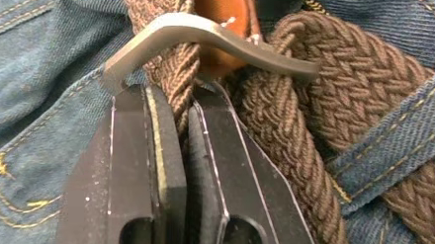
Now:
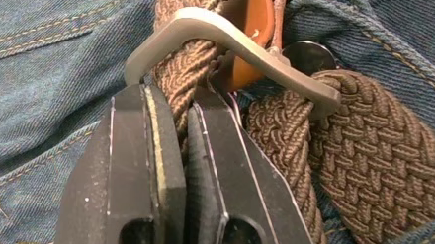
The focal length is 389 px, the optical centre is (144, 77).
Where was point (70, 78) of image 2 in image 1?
[54, 39]
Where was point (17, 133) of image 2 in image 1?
[14, 101]
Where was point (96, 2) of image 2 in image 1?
out of view
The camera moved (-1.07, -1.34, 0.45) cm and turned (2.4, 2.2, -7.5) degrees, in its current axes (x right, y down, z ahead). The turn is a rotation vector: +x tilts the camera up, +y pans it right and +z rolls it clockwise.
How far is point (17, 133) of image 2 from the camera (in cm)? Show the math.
Match in image 1: (14, 101)
Lens distortion: small
Corrected for the turn = (14, 101) rotated by (-2.4, -2.2, 7.5) degrees = (-6, 99)
Shift in y = 99 - 133 = -34 px
Pixels from centre = 99 - 77 = 22 px
Depth = (focal length * move down - pixels from centre * move ahead) / shift = (389 * (-1.34) - 22 * 0.45) / (-34) = (-521.26 - 9.9) / (-34) = -531.16 / (-34) = 15.6 cm
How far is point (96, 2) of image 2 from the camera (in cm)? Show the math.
Match in image 1: out of view, so can't triangulate
Estimated depth ~ 17.5 cm
